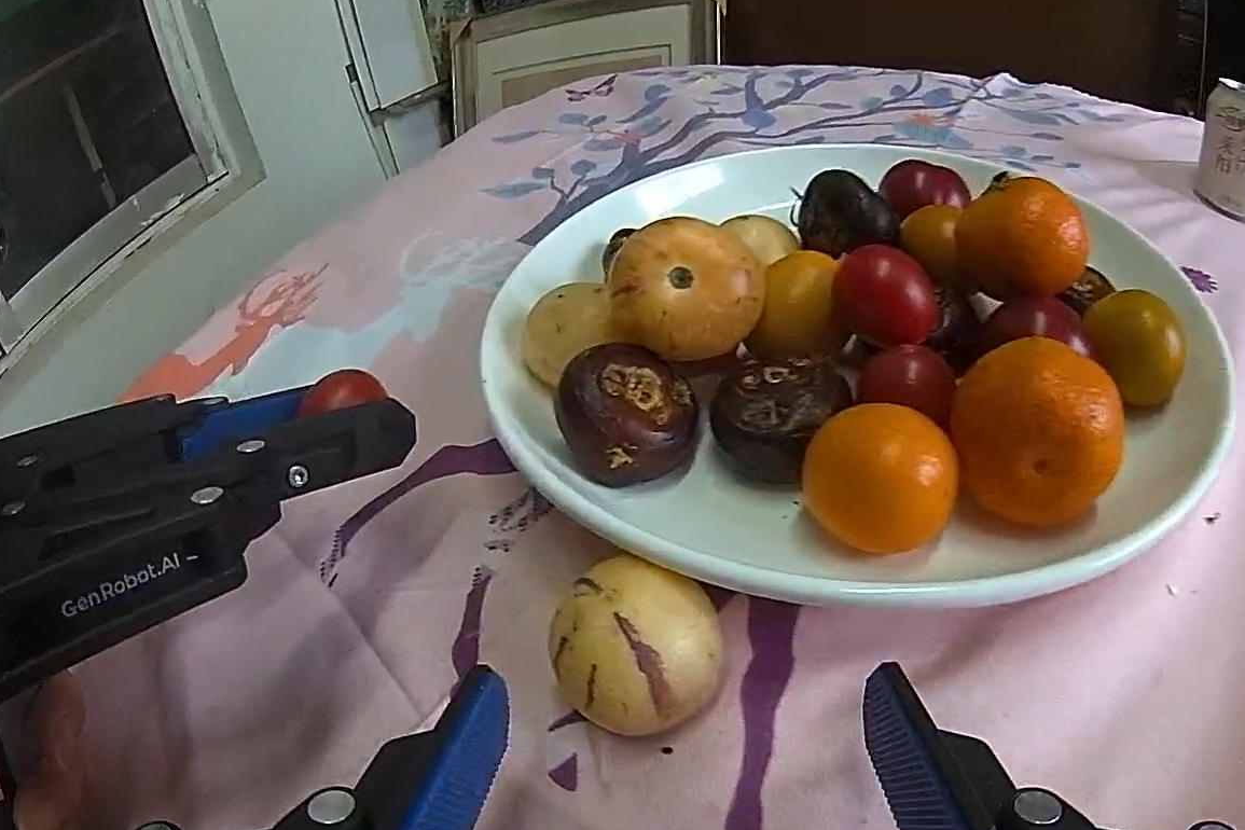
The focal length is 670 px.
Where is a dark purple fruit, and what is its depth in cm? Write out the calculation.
Pixel: (621, 406)
Endpoints: (602, 345), (652, 480)
Size in pixels = √((652 - 602)² + (480 - 345)²) = 144 px
True size ≈ 4.0 cm
Distance = focal length · true size / size in pixels = 670 · 4.0 / 144 = 18.6 cm
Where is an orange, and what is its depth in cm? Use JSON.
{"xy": [1035, 426], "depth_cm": 13.8}
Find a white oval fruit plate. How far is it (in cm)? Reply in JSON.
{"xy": [729, 533], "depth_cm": 17.4}
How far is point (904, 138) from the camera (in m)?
0.391
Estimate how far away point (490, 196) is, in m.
0.392
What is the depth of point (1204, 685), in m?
0.127
